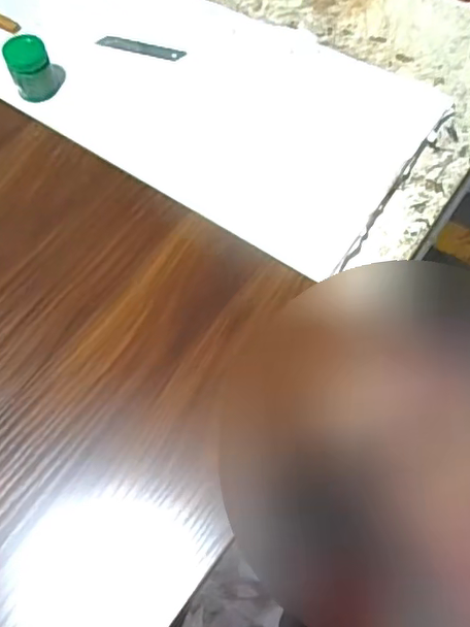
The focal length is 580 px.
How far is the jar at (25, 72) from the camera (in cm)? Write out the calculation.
Edges: (16, 34), (41, 101)
Physical size: about 6.9 cm
Size in the image = sqrt((41 - 16)^2 + (101 - 34)^2) = 72 px
Depth = focal length * physical size / size in the image = 580 * 6.9 / 72 = 55.6 cm
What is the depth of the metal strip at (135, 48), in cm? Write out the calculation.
Edges: (99, 39), (183, 57)
Physical size: about 9.0 cm
Size in the image = sqrt((183 - 99)^2 + (57 - 39)^2) = 86 px
Depth = focal length * physical size / size in the image = 580 * 9.0 / 86 = 60.7 cm
